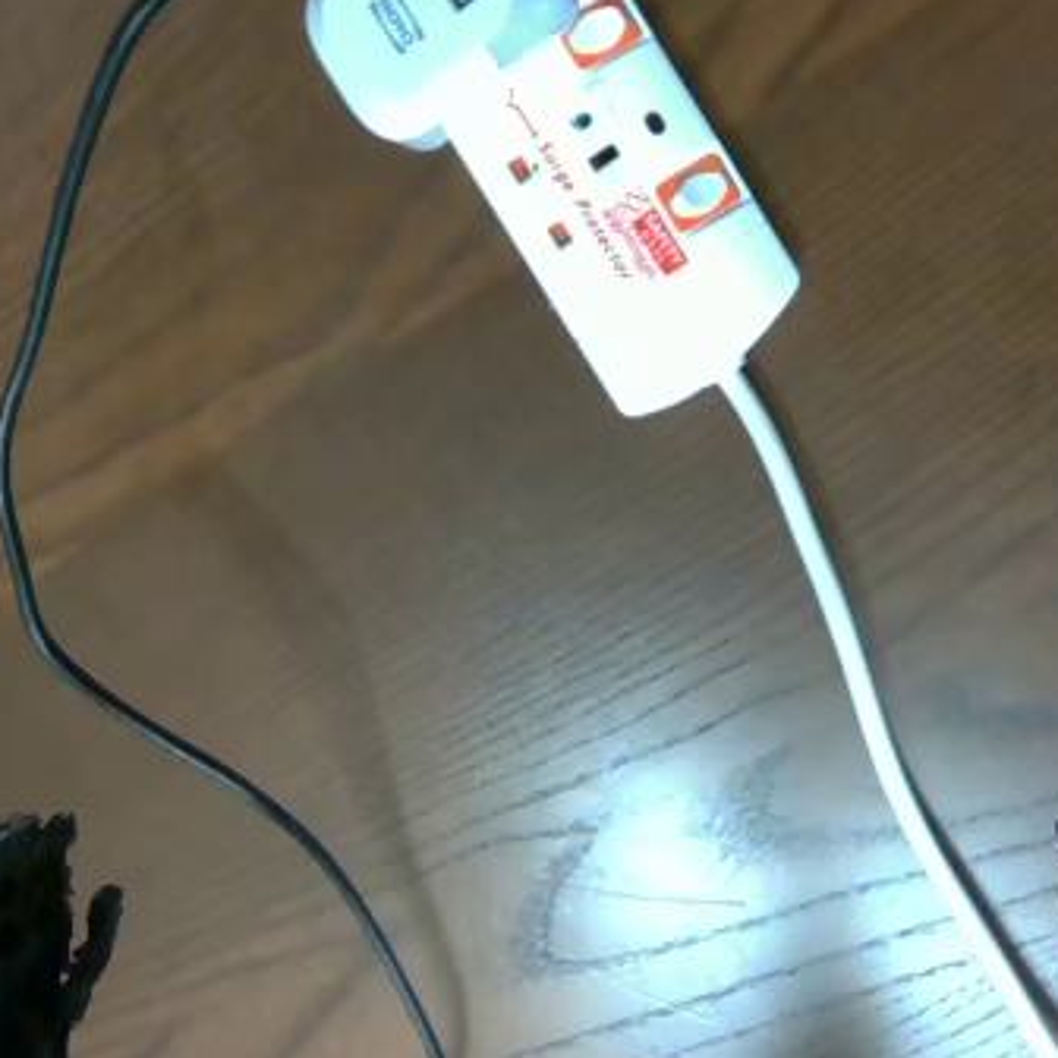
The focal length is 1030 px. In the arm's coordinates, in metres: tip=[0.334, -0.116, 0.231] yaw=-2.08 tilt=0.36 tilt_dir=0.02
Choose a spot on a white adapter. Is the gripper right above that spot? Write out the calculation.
White adapter: at (423, 26)
Going straight down, the gripper lands at: (683, 517)
Offset right in the image: about -0.065 m
Offset up in the image: about 0.134 m
Image right, in the arm's axes = (cos(yaw), sin(yaw)) = (cos(-2.08), sin(-2.08)) = (-0.487, -0.873)
Image up, in the arm's axes = (-sin(yaw), cos(yaw)) = (0.873, -0.487)
Move = offset right * image right + offset up * image up = -0.065 * (-0.487, -0.873) + 0.134 * (0.873, -0.487) = (0.149, -0.009) m
Target = tip + move = (0.334, -0.116) + (0.149, -0.009) = (0.483, -0.125) m
Distance to move = sqrt(0.149^2 + (-0.009)^2) = 0.149 m
Lined up (within 0.02 m)? 0.149 >= 0.02, so no
